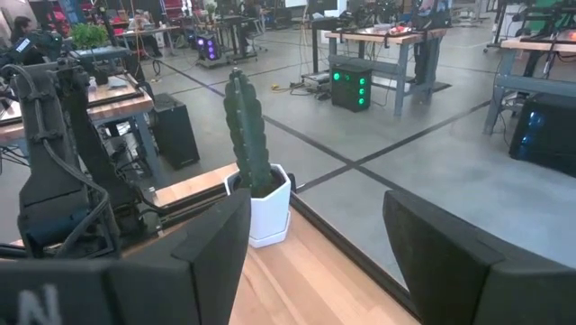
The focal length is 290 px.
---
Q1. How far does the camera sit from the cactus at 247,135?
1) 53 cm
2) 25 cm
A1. 1

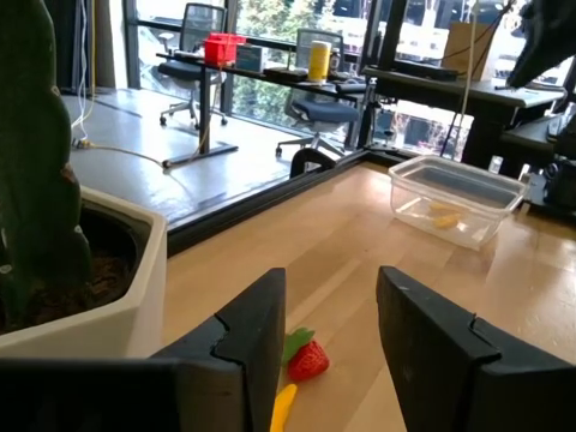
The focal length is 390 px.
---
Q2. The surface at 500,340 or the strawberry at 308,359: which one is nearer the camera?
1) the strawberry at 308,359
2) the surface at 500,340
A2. 2

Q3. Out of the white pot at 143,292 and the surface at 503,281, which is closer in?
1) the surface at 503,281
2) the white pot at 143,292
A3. 2

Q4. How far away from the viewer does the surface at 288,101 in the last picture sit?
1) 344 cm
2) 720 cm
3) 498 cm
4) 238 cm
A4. 1

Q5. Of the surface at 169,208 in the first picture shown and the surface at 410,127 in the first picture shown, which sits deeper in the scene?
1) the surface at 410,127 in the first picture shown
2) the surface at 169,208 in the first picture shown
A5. 1

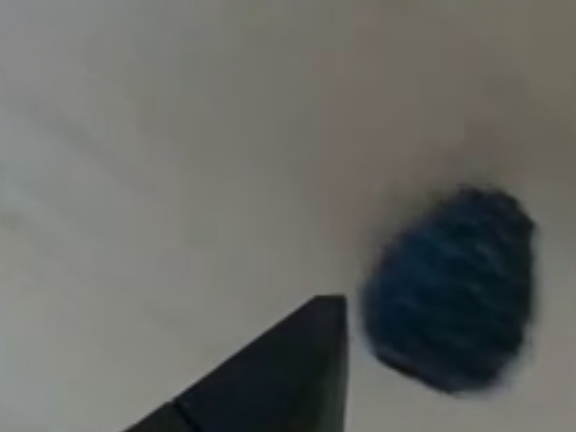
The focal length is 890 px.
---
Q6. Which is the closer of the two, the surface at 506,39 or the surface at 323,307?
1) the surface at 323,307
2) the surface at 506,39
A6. 1

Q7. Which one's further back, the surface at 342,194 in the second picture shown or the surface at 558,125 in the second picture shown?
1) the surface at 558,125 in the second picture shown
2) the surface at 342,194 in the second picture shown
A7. 1

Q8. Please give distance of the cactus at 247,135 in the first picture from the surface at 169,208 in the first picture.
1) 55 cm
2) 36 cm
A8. 2

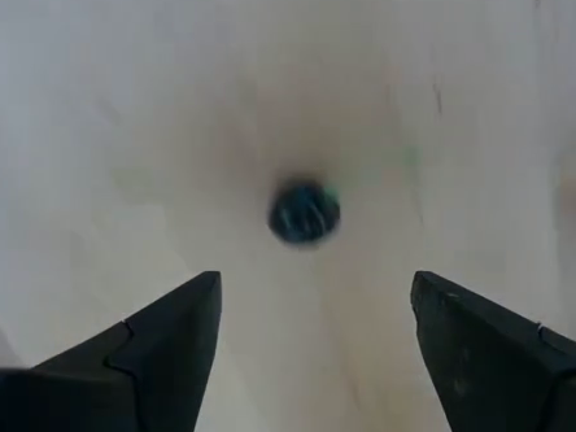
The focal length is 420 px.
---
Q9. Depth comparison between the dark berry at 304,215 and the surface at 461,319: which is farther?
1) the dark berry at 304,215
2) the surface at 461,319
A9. 1

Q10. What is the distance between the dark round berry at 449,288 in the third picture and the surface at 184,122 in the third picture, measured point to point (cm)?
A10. 5 cm

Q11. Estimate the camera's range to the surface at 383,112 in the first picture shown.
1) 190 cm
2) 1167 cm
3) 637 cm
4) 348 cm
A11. 4

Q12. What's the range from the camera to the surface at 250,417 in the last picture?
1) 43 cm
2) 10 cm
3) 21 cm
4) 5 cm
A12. 3

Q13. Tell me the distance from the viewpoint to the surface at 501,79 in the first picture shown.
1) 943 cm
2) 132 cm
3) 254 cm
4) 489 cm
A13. 3

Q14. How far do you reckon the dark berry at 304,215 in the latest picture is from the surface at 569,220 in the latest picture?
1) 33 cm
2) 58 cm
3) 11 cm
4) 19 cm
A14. 3

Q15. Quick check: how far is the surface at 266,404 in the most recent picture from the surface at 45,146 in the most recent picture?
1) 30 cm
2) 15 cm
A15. 2

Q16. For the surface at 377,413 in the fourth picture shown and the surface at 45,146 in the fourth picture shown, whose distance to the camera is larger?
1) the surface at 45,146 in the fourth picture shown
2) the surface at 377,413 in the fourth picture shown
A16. 2

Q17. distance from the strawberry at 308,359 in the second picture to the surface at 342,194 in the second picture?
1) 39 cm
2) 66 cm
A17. 1

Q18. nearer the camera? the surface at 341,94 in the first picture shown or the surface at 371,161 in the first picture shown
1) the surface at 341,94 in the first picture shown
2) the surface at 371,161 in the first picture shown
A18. 2

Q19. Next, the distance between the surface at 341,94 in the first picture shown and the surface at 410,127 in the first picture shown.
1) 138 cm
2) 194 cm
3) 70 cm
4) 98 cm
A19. 4

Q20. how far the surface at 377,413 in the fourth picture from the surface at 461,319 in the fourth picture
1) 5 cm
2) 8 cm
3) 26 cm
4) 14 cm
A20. 4

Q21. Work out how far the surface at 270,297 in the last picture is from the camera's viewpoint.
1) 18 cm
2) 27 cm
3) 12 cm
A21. 1

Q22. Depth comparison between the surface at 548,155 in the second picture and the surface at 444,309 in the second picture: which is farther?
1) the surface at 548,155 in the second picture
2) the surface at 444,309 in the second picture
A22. 1

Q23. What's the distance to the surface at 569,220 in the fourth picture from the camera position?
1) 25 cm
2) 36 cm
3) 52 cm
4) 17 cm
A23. 4

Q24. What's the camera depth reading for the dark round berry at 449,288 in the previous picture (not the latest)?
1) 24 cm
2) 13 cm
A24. 2

